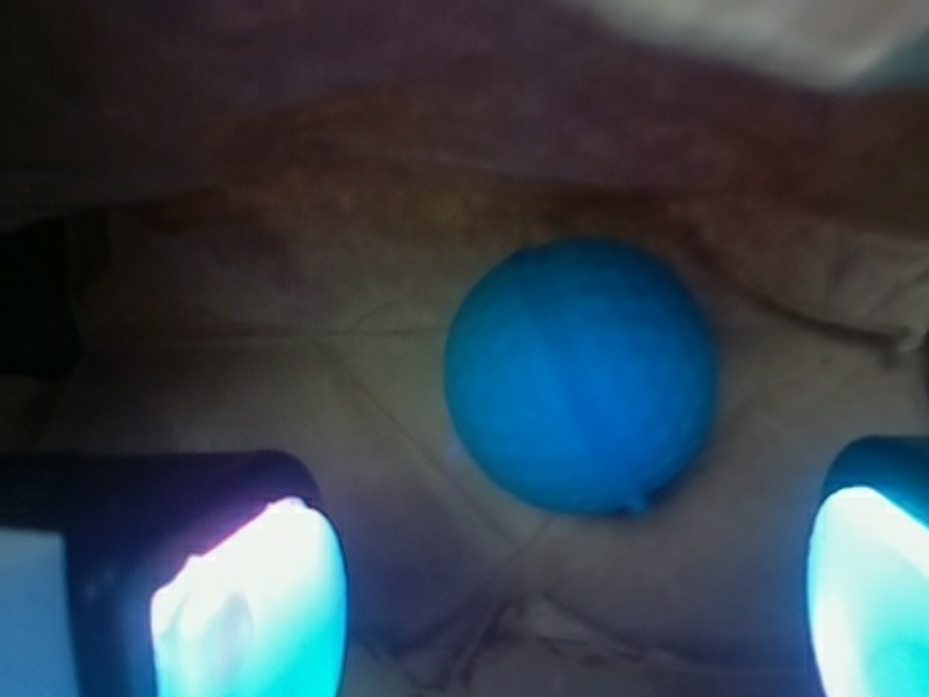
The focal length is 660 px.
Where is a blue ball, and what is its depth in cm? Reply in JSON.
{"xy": [580, 352], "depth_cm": 8.6}
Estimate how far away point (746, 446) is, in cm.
11.3
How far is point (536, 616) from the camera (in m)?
0.100
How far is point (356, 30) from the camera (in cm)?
7.1
